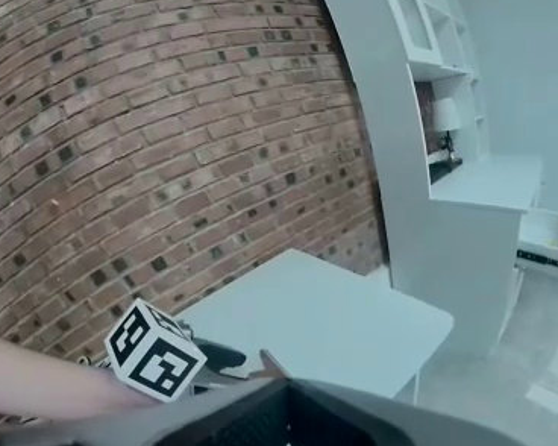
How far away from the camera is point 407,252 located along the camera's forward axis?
0.987 meters

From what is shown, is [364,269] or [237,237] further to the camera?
[364,269]

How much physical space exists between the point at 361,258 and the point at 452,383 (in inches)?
28.84

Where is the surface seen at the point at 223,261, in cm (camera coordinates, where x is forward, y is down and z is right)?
(76.0, 12.7, -18.8)

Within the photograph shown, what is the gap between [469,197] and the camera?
0.686 m

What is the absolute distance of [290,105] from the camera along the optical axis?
2.687 ft

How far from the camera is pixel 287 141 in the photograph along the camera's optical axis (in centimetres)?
82.9

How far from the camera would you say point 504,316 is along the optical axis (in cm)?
61.8

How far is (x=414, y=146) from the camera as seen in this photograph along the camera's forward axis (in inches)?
30.35

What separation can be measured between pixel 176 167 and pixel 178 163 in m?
0.014

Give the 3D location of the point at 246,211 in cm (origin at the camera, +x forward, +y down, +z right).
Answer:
(78.4, -4.0, -11.0)

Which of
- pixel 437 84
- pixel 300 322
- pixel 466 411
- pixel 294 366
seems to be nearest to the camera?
pixel 294 366

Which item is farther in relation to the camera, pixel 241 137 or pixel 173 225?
pixel 241 137

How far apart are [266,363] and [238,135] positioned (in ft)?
2.183

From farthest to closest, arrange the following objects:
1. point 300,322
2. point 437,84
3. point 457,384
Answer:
point 437,84
point 457,384
point 300,322

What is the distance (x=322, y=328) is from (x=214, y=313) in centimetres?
33.3

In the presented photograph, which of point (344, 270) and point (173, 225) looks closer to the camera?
point (344, 270)

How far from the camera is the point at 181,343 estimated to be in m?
0.192

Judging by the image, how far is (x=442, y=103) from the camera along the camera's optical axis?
3.386 feet

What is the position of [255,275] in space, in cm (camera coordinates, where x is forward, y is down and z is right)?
(74.4, 17.1, -8.0)

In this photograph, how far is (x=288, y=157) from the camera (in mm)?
838

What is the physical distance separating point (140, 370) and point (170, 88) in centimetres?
73.0

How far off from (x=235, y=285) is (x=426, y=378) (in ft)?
3.080
